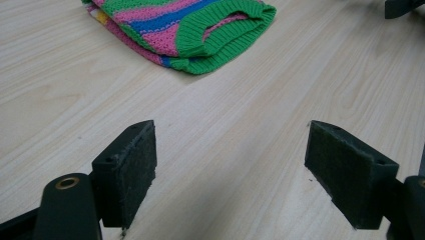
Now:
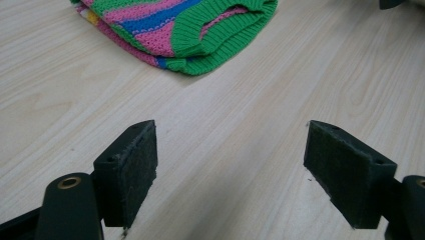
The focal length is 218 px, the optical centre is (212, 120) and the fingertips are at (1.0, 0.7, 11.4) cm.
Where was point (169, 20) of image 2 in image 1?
[175, 22]
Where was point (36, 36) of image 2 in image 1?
[48, 32]
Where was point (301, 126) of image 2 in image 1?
[295, 125]
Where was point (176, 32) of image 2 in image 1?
[180, 34]
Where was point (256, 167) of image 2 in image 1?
[251, 161]
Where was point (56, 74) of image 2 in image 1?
[66, 68]
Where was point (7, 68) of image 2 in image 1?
[19, 60]
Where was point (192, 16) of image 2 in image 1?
[196, 20]
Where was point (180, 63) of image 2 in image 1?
[184, 62]
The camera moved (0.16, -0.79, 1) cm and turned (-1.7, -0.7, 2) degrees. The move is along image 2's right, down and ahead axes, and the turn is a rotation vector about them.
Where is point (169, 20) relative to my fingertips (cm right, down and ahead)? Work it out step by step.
Match in image 1: (175, 22)
Lens distortion: small
With the camera's turn undone = (175, 22) rotated by (1.7, 0.7, -2) degrees = (174, 16)
Shift in x = 174 − 169 = 5 px, too small to triangulate
Estimated depth ≈ 18.1 cm
Right of the camera = (x − centre x) × depth ÷ focal length = (169 − 212) × 18.1 ÷ 218 = -3.6 cm
Down from the camera = (y − centre y) × depth ÷ focal length = (20 − 120) × 18.1 ÷ 218 = -8.3 cm
Offset = (right, down, depth) − fingertips = (-3.6, -8.3, 18.1) − (1.0, 0.7, 11.4) = (-4.6, -9.0, 6.7) cm
Between the fingers? no
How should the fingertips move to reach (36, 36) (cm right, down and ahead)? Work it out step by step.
Match in image 1: (48, 32)
Lens distortion: small
With the camera's turn undone = (48, 32) rotated by (1.7, 0.7, -2) degrees = (47, 31)
Shift in x = 47 − 36 = 11 px
Pixels from centre = 47 − 212 = -165 px
Depth = (focal length × move right − pixels from centre × move ahead) ÷ shift = (218 × 0.16 − (-165) × 1) ÷ 11 = (34.88 − (-165)) ÷ 11 = 199.88 ÷ 11 = 18.2 cm
Right of the camera = (x − centre x) × depth ÷ focal length = (36 − 212) × 18.2 ÷ 218 = -14.7 cm
Down from the camera = (y − centre y) × depth ÷ focal length = (36 − 120) × 18.2 ÷ 218 = -7.0 cm
Offset = (right, down, depth) − fingertips = (-14.7, -7.0, 18.2) − (1.0, 0.7, 11.4) = (-15.7, -7.7, 6.8) cm
Between the fingers? no
